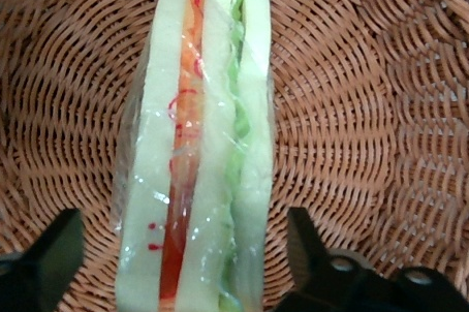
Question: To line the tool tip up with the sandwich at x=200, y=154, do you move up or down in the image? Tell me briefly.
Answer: Go up.

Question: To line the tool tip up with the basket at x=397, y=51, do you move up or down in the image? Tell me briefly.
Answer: Go up.

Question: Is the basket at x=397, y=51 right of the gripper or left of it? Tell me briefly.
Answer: Right.

